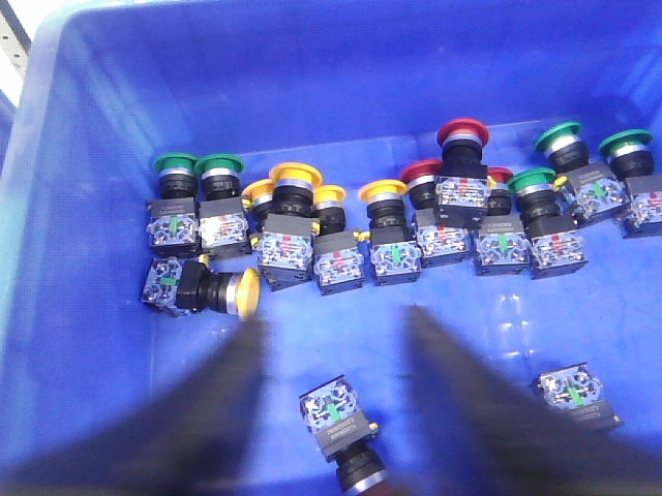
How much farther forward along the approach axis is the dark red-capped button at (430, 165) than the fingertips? Roughly 278 millimetres
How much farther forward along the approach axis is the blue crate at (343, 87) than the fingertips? Roughly 284 millimetres
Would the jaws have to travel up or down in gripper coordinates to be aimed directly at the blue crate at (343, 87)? Up
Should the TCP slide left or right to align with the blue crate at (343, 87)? Right
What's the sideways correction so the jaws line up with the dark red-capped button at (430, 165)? Right 79 millimetres
